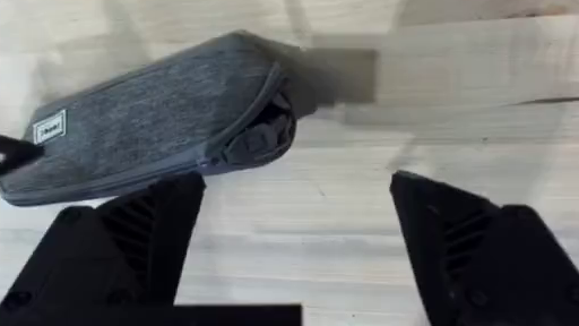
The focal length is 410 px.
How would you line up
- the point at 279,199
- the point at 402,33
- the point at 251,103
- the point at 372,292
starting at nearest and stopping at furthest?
the point at 251,103
the point at 402,33
the point at 279,199
the point at 372,292

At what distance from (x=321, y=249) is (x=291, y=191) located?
0.219ft

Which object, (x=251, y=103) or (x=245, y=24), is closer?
(x=251, y=103)

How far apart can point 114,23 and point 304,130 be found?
0.17m

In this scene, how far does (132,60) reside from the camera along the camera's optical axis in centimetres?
33.0

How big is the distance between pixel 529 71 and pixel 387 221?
0.16 metres

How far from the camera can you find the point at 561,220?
32.4 cm

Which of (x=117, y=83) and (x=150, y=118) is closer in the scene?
(x=150, y=118)

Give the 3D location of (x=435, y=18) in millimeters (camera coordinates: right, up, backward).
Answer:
(98, 96, -272)

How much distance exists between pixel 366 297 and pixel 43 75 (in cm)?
35.3

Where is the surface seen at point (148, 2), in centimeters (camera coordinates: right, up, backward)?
(-10.4, 11.8, -30.4)

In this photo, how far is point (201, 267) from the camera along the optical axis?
42.7 cm

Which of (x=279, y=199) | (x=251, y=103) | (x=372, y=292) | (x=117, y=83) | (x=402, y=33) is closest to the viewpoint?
(x=251, y=103)

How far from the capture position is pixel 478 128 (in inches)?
11.89

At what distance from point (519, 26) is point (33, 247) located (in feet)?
1.67

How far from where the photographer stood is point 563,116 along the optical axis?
0.939 feet

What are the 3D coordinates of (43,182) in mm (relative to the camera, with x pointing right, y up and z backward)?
(-171, -14, -290)

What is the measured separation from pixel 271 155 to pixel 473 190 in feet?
0.56

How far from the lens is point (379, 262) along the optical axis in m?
0.38

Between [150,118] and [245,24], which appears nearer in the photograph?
[150,118]

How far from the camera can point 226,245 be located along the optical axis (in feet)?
1.33

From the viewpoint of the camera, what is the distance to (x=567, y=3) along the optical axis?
25.3 centimetres

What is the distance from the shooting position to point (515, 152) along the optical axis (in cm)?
30.5
